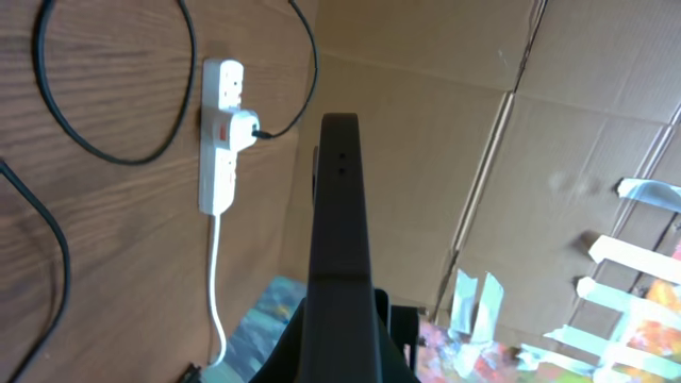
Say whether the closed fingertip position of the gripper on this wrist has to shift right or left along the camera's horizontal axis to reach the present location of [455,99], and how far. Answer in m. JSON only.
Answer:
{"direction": "right", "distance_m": 0.247}

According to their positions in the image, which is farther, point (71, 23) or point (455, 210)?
point (455, 210)

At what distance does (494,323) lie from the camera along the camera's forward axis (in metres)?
0.885

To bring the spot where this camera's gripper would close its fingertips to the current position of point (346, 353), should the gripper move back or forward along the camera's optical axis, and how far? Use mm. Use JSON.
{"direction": "back", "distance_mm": 33}

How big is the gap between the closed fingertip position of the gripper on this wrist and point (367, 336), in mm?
32

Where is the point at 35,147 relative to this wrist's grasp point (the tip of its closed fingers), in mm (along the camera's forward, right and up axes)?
(151, -219, 66)

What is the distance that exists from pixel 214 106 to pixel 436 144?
0.514m

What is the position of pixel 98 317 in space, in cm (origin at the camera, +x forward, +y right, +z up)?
(34.8, -24.7, -12.8)

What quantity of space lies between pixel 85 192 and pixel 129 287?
137 mm

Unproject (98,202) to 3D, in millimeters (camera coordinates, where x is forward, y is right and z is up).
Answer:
(312, -221, -10)

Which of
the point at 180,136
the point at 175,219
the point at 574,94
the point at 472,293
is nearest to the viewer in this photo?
the point at 180,136

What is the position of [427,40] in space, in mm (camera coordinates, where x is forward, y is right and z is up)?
(719, 179, 316)

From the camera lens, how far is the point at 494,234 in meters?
0.813

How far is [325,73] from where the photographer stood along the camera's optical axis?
30.93 inches

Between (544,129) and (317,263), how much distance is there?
31.08 inches

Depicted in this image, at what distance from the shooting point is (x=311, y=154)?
850 mm

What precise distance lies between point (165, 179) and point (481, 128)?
629 mm

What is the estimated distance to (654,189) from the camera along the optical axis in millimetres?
713

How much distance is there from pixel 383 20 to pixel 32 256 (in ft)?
2.295

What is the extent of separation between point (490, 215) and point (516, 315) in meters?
0.281

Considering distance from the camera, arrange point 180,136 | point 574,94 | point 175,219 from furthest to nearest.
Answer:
point 574,94 > point 175,219 > point 180,136

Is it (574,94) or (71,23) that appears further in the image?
(574,94)

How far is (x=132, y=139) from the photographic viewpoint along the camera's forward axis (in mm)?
333

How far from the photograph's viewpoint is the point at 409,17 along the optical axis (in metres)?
0.713

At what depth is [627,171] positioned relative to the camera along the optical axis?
28.06 inches

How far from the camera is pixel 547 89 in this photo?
27.49 inches

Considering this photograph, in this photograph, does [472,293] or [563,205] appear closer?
[563,205]
